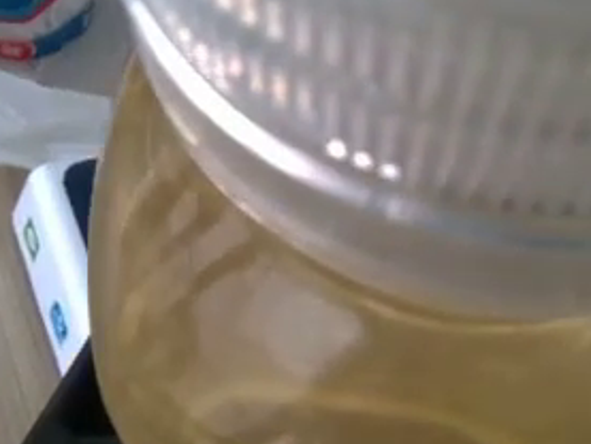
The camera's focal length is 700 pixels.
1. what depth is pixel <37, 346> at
The depth of pixel <37, 346> is 34.5 cm.
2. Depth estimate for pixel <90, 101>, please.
The distance from the camera to pixel <90, 101> is 34.5 cm.
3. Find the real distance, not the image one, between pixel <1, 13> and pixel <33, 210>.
Pixel <1, 13> and pixel <33, 210> sit about 13.3 cm from each other.
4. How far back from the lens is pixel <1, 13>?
Pixel <1, 13> appears at a camera distance of 40.0 cm.
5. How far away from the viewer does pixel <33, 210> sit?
The depth of pixel <33, 210> is 33.7 cm.
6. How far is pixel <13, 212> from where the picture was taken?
Pixel <13, 212> lies at roughly 37.3 cm from the camera.
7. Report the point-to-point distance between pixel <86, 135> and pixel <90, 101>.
From pixel <86, 135> to pixel <90, 101> it is 1.7 cm.
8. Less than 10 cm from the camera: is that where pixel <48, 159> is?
no
